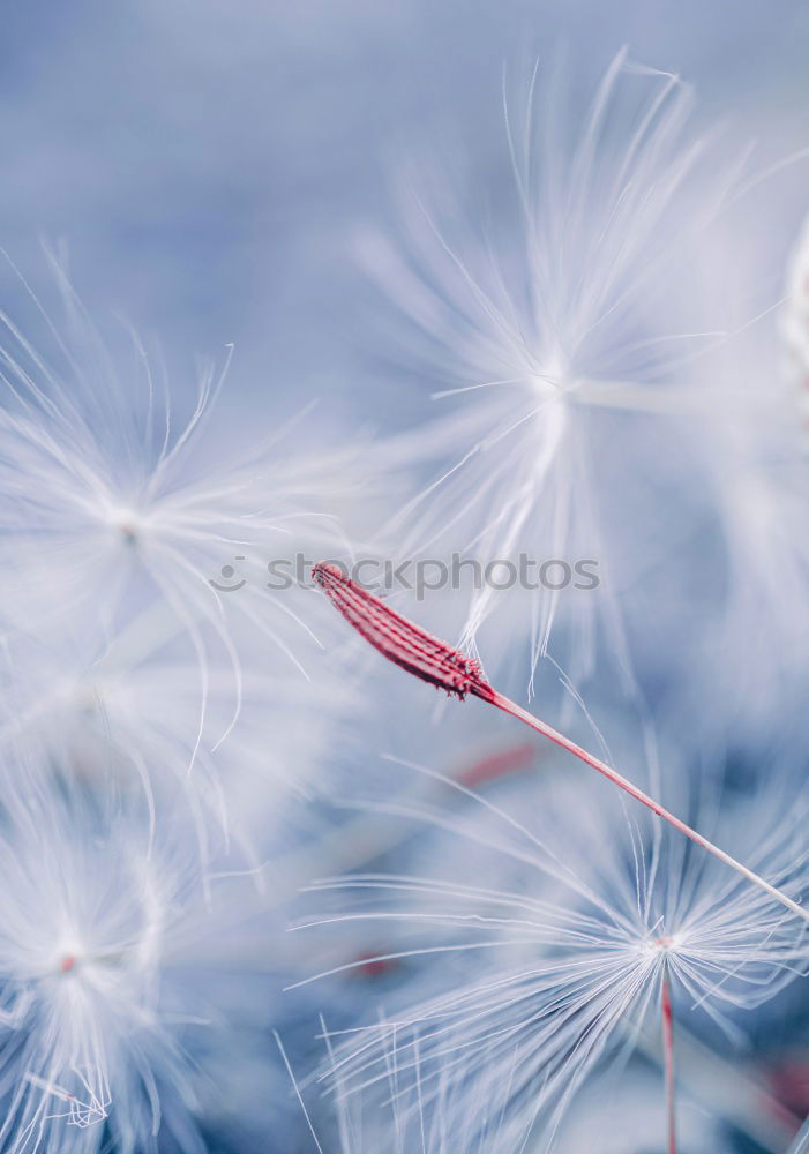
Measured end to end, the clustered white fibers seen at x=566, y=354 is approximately 1.1 centimeters.
